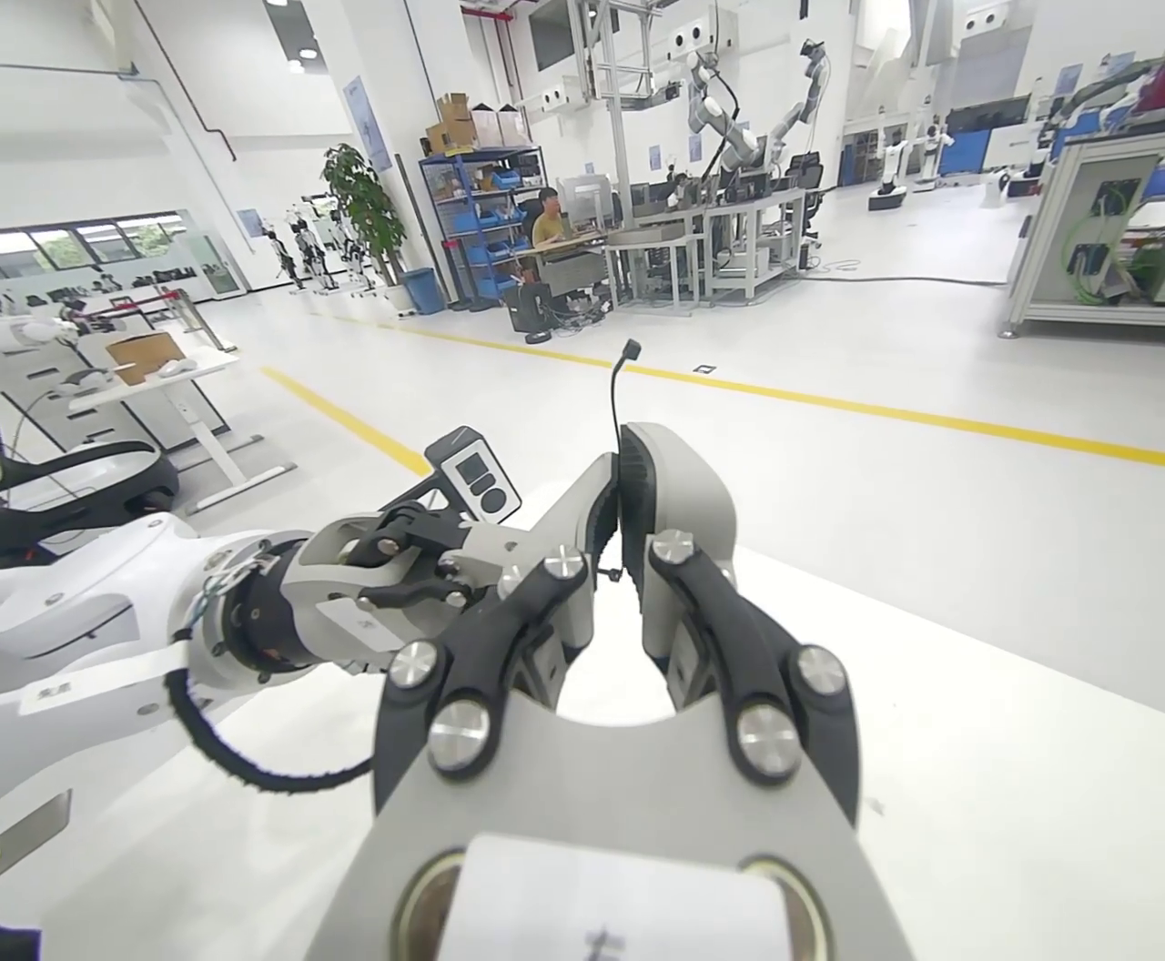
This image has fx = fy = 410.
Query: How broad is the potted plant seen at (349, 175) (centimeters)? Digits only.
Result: 53.0
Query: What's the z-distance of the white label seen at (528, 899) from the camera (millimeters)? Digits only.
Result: 43
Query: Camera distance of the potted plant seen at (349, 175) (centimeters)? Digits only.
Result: 458.5
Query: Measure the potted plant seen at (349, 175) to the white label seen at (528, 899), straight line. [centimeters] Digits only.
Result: 629.9
